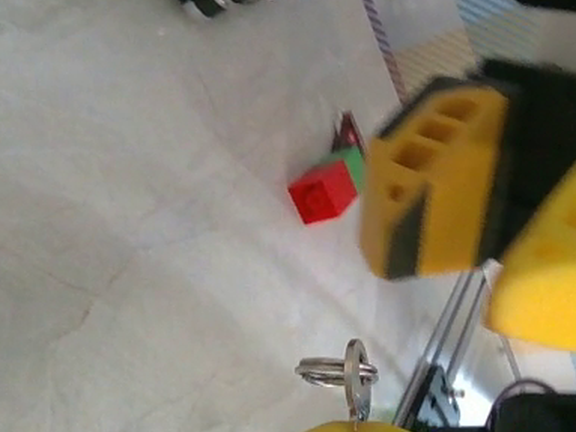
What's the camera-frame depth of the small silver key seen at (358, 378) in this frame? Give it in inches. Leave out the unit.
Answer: 4
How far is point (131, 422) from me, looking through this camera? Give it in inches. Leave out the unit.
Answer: 12
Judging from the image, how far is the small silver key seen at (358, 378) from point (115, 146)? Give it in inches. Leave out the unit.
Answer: 10
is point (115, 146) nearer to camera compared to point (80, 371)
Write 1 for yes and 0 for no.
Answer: 0
